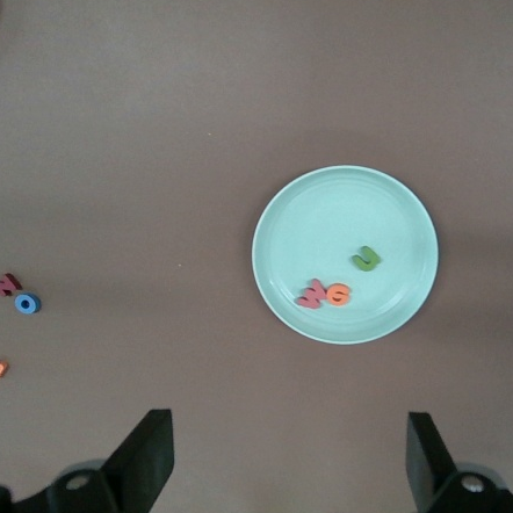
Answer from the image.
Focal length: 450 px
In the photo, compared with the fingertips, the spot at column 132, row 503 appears lower.
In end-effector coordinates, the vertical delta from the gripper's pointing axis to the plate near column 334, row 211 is 77 mm up.
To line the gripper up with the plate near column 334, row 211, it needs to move 26 mm right.
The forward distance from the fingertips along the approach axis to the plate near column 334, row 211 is 332 mm.
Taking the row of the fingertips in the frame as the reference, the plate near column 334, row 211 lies above it.
